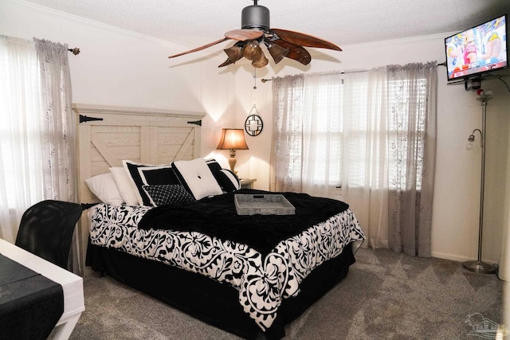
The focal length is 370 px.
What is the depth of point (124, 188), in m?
3.46
